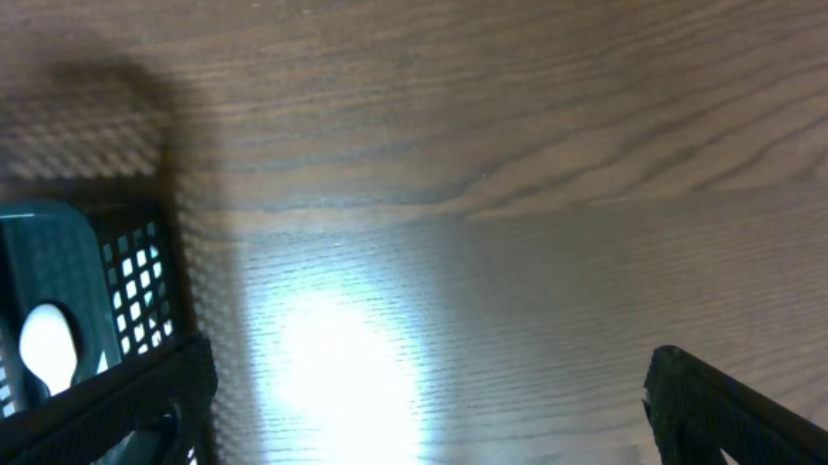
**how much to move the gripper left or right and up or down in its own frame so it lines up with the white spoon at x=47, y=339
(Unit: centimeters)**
24.4cm to the left, 12.7cm down.

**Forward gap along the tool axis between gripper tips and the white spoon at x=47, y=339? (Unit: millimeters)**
157mm.

